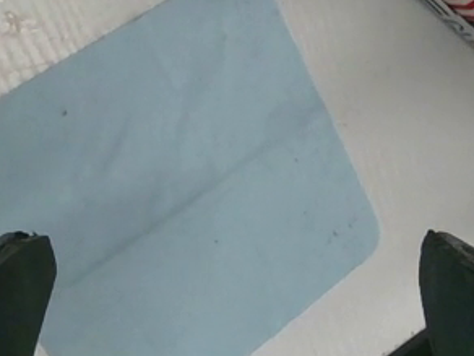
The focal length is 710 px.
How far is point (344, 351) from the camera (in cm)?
30.2
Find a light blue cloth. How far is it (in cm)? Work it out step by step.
Location: (163, 156)
Edge pixels: (81, 52), (253, 350)
Size in the image = √((253 - 81)² + (350 - 52)²) = 344 px
Actual size ≈ 13.2 cm
Distance = focal length · actual size / size in the image = 710 · 13.2 / 344 = 27.2 cm
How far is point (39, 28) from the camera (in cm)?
22.9
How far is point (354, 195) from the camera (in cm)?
29.7
